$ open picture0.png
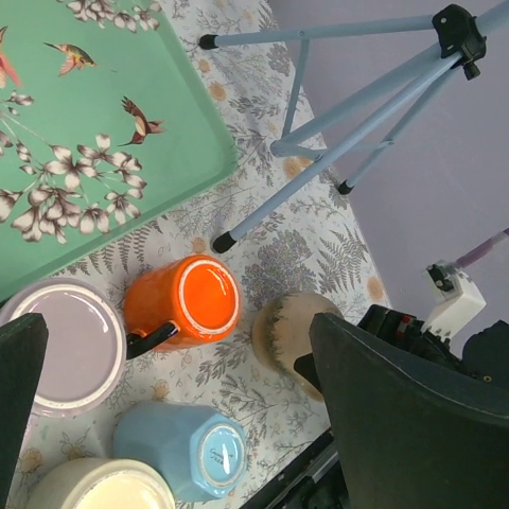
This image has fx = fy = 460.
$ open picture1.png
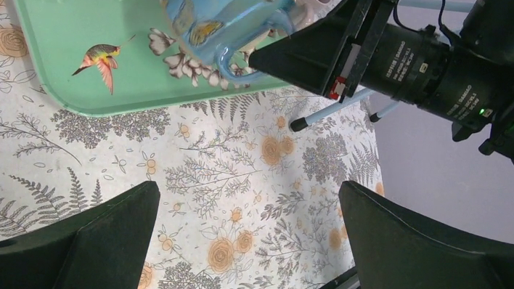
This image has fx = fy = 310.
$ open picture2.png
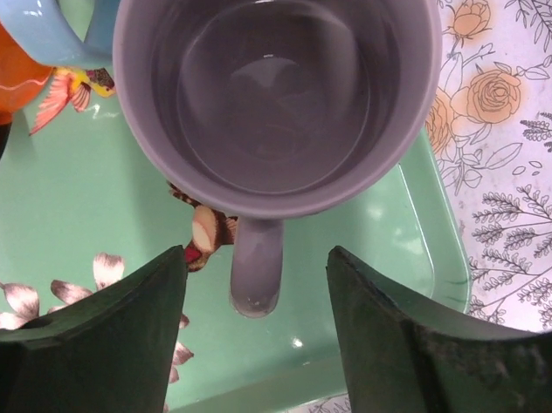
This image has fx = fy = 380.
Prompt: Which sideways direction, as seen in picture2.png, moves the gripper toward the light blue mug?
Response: Left.

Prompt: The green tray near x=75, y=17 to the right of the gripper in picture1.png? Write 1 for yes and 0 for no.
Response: 0

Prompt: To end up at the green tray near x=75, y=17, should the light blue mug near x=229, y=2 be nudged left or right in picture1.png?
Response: Left.

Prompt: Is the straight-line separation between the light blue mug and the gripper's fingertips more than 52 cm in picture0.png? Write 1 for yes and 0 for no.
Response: 0

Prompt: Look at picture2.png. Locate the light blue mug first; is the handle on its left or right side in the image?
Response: Right.

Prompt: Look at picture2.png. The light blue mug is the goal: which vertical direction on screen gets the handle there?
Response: Up.

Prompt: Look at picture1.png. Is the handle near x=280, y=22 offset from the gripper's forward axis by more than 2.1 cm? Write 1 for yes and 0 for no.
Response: 1

